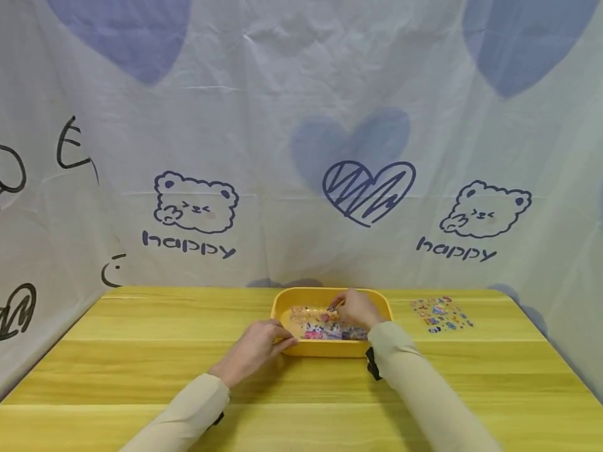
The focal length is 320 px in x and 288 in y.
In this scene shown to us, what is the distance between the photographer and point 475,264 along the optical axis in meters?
0.751

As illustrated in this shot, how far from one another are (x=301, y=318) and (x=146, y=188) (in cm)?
44.1

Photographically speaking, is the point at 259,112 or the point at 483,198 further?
the point at 483,198

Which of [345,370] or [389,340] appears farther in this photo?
[345,370]

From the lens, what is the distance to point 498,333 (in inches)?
25.97

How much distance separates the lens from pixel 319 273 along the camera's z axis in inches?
30.85

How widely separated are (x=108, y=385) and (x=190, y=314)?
20.0 centimetres

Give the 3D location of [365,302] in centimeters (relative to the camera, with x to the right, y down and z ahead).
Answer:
(11.9, 15.7, 57.5)

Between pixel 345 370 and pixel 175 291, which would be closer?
pixel 345 370

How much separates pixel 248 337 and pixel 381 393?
0.257 m

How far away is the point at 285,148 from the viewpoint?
0.588 metres

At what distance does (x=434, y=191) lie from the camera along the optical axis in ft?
2.099

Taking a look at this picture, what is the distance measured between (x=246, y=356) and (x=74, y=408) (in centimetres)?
28.7

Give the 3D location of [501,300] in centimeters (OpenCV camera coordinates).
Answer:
(50.4, 20.8, 76.2)

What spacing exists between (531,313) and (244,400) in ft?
2.163

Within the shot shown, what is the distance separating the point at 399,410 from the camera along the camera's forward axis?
1.667 ft

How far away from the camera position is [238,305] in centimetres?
75.9

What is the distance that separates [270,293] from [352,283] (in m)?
0.211

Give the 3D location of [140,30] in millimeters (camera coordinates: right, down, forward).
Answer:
(-250, -338, 511)

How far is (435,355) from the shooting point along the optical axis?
1.986ft

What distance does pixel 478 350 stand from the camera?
2.032ft

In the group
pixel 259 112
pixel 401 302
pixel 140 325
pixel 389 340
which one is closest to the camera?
pixel 389 340

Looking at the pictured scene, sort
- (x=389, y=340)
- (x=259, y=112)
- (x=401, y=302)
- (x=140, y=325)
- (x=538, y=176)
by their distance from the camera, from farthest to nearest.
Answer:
1. (x=401, y=302)
2. (x=140, y=325)
3. (x=538, y=176)
4. (x=259, y=112)
5. (x=389, y=340)
